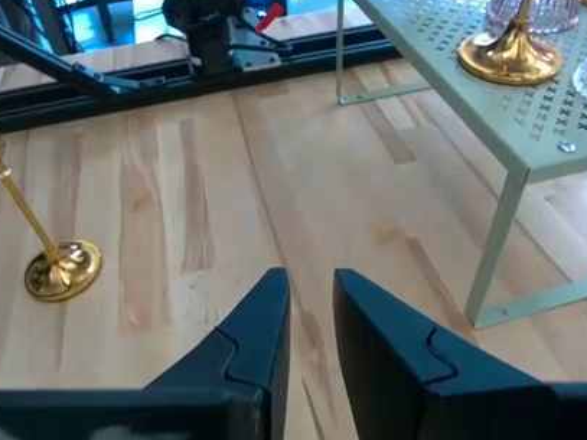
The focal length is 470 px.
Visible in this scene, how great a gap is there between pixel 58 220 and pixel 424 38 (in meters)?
0.375

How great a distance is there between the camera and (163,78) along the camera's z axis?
586 mm

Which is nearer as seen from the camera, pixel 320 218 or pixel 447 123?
pixel 320 218

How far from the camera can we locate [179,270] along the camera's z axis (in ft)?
1.338

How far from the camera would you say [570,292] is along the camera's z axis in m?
0.373

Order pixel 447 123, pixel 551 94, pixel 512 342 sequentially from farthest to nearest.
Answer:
pixel 447 123, pixel 512 342, pixel 551 94

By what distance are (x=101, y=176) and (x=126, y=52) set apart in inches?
10.92

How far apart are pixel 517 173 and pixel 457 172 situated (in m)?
0.217

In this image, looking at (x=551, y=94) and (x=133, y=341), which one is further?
(x=133, y=341)

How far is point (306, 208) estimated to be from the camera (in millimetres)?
452

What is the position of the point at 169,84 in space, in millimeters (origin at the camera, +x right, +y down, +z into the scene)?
(-157, -172, 587)

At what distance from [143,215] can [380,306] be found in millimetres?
405

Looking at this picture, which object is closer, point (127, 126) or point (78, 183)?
point (78, 183)

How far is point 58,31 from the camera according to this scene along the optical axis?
150.5 centimetres

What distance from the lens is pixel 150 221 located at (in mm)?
450

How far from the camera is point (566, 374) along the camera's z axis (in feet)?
1.083

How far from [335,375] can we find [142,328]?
0.155 metres

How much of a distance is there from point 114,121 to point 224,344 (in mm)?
563

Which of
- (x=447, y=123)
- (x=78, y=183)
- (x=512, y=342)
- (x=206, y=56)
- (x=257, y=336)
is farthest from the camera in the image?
(x=206, y=56)

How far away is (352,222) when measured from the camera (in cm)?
43.6

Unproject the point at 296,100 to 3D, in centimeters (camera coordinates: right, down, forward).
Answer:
(0.3, -14.8, 58.0)

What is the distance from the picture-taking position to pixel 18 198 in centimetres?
34.6

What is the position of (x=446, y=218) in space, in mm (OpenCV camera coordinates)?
(139, -2, 435)
